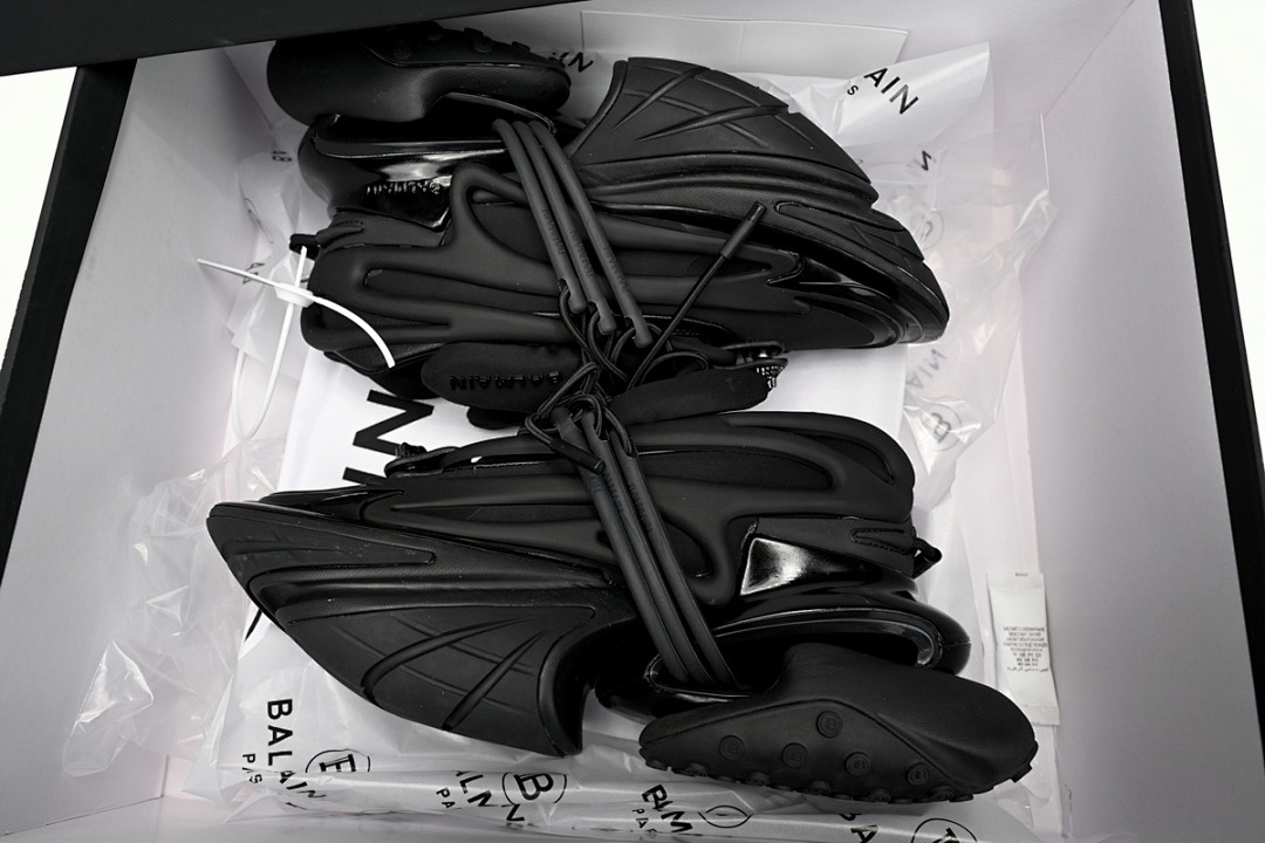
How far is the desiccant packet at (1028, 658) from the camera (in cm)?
41.4
